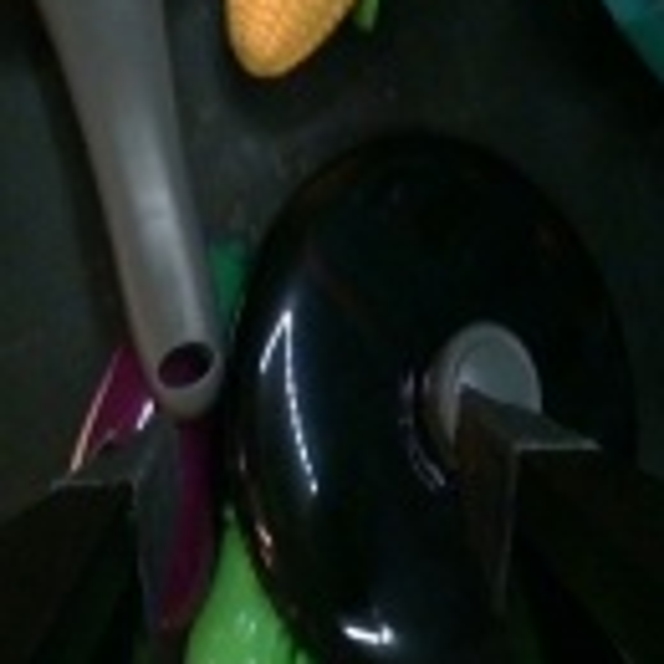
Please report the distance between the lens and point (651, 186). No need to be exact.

Its depth is about 22 cm.

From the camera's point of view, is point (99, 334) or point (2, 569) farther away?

Point (99, 334), by depth.

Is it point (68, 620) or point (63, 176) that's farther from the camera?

Point (63, 176) is further away.

